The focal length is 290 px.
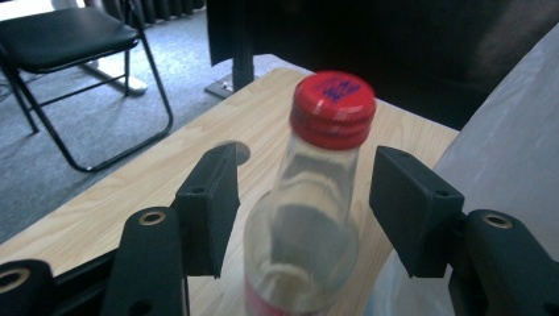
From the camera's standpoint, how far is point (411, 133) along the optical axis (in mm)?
429

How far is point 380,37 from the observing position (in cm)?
116.9

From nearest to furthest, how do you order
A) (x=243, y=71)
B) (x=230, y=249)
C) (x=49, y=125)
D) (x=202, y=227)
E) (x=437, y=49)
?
(x=202, y=227), (x=230, y=249), (x=49, y=125), (x=437, y=49), (x=243, y=71)

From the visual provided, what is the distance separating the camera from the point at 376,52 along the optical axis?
1.212 meters

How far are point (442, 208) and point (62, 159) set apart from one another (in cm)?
137.6

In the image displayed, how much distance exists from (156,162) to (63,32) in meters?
0.940

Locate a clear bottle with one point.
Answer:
(310, 217)

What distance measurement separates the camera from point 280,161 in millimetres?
365

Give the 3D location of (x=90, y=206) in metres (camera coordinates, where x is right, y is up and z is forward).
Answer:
(-0.196, -0.049, 0.294)

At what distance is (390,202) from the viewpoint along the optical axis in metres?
0.093

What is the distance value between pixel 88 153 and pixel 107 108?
1.011 ft

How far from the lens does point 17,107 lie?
4.344 feet

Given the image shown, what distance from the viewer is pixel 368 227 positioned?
0.997 feet

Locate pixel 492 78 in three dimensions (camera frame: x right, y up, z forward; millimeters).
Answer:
(770, 290, 1027)

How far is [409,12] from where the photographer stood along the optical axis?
1.061 m

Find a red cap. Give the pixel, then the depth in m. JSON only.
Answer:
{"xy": [332, 108], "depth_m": 0.087}

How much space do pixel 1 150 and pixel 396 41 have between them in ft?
5.344

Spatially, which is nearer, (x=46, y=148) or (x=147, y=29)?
(x=46, y=148)

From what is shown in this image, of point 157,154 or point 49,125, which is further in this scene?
point 49,125
